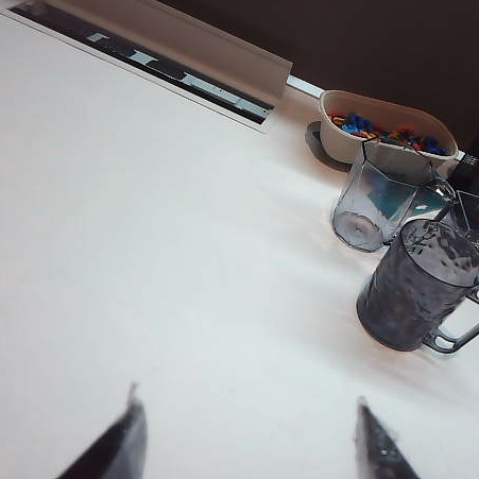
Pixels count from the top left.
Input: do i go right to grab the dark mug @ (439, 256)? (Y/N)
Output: Y.
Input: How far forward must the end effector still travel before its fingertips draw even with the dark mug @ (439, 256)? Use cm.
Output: Only counting the approach direction, the dark mug @ (439, 256) is forward of the fingertip plane by 30.4 cm.
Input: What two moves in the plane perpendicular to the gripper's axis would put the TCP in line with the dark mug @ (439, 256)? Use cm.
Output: The sideways and vertical offset from the gripper's axis to the dark mug @ (439, 256) is 13.7 cm right and 17.7 cm down.
